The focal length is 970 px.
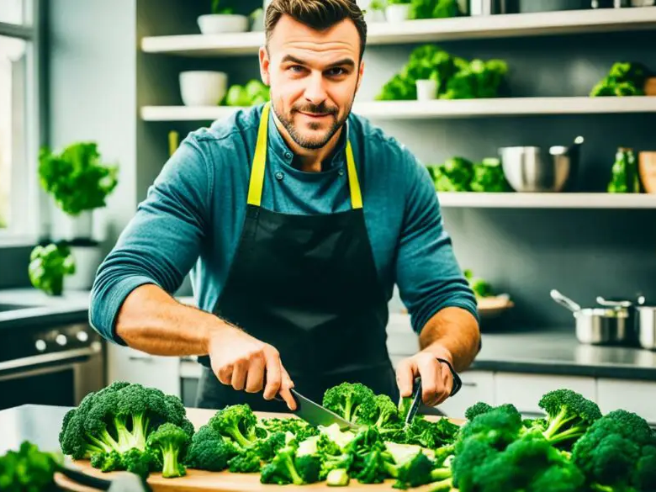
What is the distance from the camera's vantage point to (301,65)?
2.18 meters

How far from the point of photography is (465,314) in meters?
2.31

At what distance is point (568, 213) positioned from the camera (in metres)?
4.00

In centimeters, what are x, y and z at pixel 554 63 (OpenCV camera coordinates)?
(93, -75, 394)

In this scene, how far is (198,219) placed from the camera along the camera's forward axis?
234 centimetres

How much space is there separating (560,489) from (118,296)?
1.06m

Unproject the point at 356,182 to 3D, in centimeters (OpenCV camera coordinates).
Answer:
(7, -16, 250)

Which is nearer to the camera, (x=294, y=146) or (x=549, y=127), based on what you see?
(x=294, y=146)

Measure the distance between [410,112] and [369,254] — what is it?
1458 millimetres

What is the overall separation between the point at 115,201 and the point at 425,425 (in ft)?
9.41

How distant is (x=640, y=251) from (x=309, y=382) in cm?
199

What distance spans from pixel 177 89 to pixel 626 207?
2.15m

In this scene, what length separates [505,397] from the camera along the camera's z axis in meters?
3.29

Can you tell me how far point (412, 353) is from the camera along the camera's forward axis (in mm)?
3498

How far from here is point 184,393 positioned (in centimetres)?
386

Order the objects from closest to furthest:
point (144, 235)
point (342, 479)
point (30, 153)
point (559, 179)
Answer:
point (342, 479) < point (144, 235) < point (559, 179) < point (30, 153)

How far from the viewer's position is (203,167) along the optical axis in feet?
7.81

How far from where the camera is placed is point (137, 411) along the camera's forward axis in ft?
5.69

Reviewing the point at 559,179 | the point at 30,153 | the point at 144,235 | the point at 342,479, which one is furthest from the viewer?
the point at 30,153

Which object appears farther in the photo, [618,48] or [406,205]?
[618,48]

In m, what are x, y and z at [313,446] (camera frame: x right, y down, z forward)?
(-0.03, 0.34, 1.65)

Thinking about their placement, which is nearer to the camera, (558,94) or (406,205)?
(406,205)

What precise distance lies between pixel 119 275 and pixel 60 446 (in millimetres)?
408
